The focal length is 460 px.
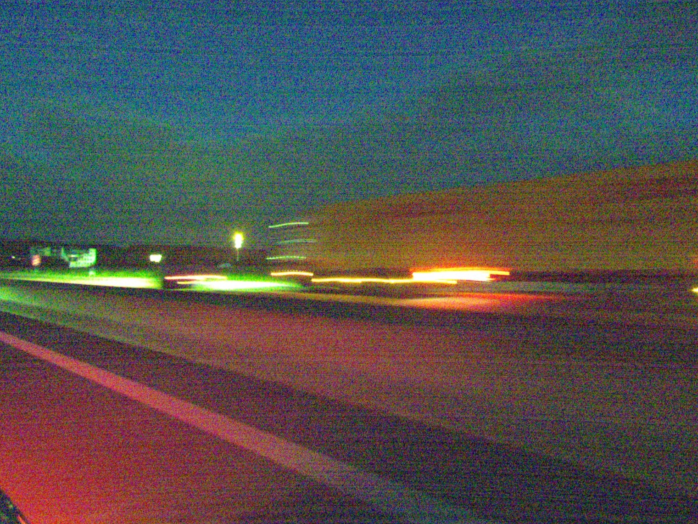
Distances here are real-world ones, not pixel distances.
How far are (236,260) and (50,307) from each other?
157 ft

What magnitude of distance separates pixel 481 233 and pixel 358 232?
18.3ft

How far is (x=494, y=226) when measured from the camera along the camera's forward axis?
15.7m

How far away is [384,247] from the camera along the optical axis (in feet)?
61.6

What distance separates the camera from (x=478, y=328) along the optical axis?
6099mm

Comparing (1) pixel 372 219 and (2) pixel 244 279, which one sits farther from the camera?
(2) pixel 244 279

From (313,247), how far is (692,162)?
14354mm

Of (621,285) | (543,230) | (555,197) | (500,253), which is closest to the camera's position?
(621,285)

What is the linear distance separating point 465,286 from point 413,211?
3.50 m

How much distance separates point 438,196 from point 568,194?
179 inches

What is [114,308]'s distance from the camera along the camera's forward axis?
8955 millimetres

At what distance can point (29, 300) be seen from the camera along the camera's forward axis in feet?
41.5

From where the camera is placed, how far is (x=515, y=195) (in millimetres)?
15183

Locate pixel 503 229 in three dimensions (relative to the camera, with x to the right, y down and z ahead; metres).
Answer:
(5.21, -1.05, 15.46)

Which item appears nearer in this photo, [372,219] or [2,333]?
[2,333]

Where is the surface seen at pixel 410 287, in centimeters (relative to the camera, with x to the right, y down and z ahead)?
(243, 98, 1821)

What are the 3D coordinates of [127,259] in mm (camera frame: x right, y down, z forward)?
(-37528, -448, 77577)

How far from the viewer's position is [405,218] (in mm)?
18039

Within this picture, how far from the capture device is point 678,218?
1224 cm

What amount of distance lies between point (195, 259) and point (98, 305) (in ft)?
190

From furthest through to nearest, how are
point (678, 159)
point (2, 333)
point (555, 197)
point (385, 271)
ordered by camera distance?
point (385, 271)
point (555, 197)
point (678, 159)
point (2, 333)

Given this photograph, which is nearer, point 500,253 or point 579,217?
point 579,217

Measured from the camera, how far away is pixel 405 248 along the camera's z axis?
59.3 feet
